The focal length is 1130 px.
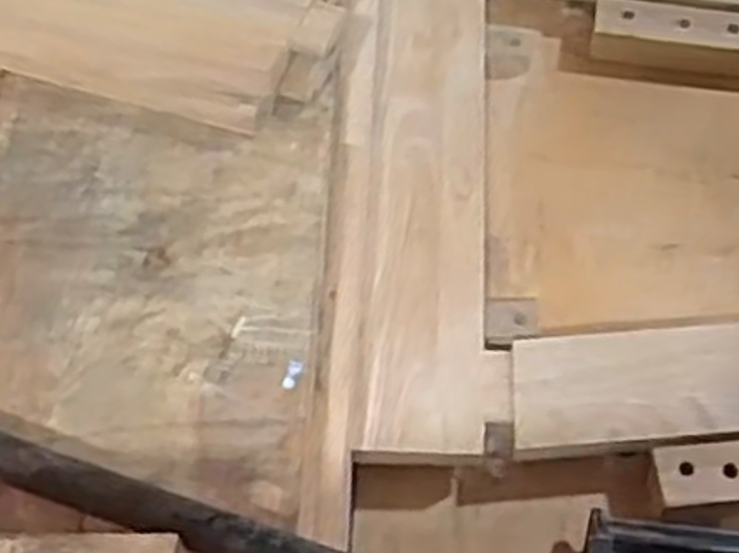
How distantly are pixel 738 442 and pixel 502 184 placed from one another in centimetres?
25.0

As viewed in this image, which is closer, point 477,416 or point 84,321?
point 84,321

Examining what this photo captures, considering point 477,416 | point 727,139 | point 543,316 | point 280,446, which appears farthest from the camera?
point 727,139

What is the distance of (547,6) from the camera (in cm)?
86.6

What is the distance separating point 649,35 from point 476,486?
0.371m

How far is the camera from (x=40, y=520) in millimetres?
519

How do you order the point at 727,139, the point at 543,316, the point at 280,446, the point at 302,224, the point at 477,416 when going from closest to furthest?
the point at 280,446
the point at 302,224
the point at 477,416
the point at 543,316
the point at 727,139

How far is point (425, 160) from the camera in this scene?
76.9 cm

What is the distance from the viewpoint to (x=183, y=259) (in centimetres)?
60.0

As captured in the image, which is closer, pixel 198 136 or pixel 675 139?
pixel 198 136

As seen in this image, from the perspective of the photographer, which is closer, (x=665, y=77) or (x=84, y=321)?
(x=84, y=321)

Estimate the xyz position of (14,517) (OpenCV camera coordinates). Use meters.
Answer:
(-0.160, 0.109, 0.523)

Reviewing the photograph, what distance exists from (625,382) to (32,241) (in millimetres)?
350

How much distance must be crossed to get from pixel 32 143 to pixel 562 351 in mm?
331

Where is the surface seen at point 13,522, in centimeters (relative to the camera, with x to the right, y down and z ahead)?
(-16.0, 11.1, 52.3)

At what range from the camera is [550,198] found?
79.5 centimetres

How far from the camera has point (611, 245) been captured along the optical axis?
2.541ft

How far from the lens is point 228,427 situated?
1.796 ft

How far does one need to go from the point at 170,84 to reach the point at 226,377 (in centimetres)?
17.9

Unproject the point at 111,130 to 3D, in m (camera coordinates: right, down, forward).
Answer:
(-0.144, -0.082, 0.645)

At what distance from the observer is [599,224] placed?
0.783 metres

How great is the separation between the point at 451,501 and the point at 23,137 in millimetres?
325

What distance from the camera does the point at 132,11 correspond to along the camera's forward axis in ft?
2.079
